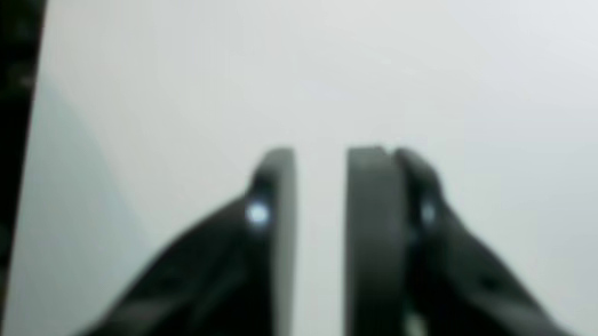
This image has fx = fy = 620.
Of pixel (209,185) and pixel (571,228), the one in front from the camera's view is pixel (571,228).
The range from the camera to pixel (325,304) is two hundred twenty-six millimetres.
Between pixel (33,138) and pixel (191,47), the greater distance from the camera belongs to pixel (33,138).
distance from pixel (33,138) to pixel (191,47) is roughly one hundred eight millimetres
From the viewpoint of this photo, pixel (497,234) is one hundred ninety-seven millimetres away.
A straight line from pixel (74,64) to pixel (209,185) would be one hundred fifteen millimetres long.
